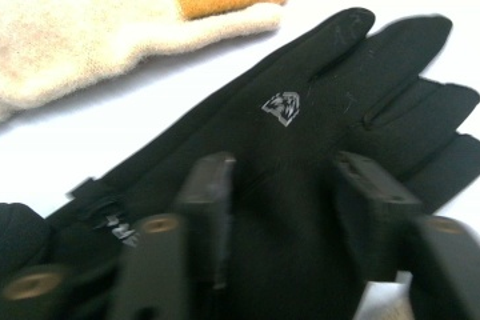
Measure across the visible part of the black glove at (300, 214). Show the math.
Actual size ~ 8.7 cm
Endpoints: (216, 94), (359, 298)
Size in the image = sqrt((359 - 216)**2 + (298 - 94)**2) = 249 px
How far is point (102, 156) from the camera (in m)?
0.12
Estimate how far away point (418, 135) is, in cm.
11.0
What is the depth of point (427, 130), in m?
0.11
